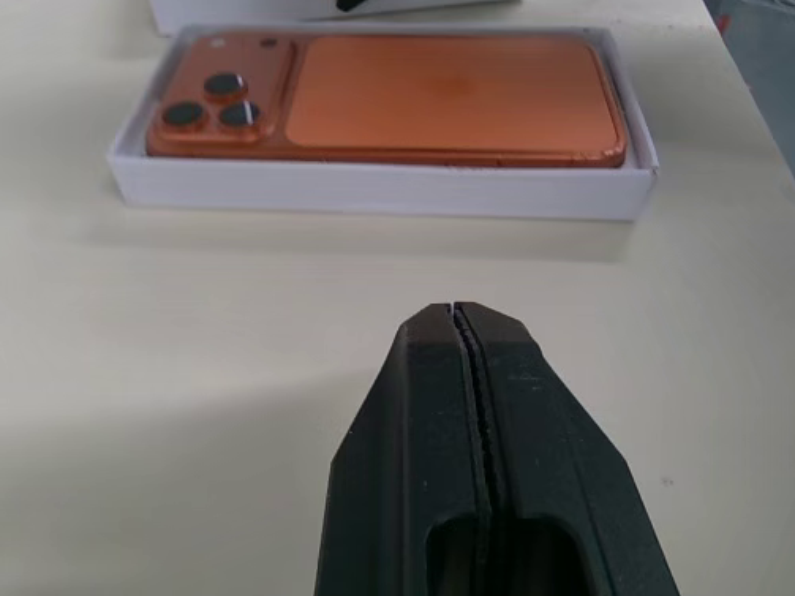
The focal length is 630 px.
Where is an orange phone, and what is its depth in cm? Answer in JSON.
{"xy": [252, 95], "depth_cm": 21.4}
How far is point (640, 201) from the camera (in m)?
0.197
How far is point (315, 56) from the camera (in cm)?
23.2
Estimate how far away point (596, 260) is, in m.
0.191
